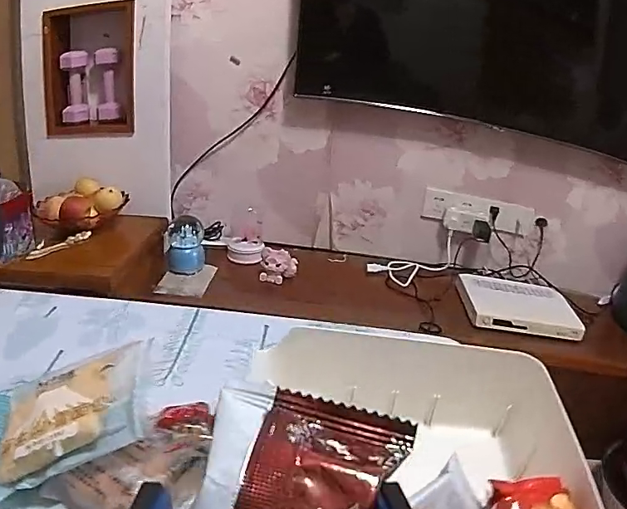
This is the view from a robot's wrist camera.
The camera sees the point at (217,144) at a depth of 1.44 metres.
Taking depth into account, the point at (66,408) and the point at (536,500) are 0.33 metres apart.
The camera is separated from the point at (314,95) by 1.31 metres.
The point at (536,500) sits 0.27 metres from the camera.
For the point at (29,345) versus the point at (66,408), the deeper object is the point at (29,345).
Measured from the camera, the point at (312,101) is 1.37 metres away.
The distance from the camera to the point at (213,237) is 1.50 metres.
In the real scene, the point at (29,345) and the point at (314,95) are separated by 1.02 metres, point to point.
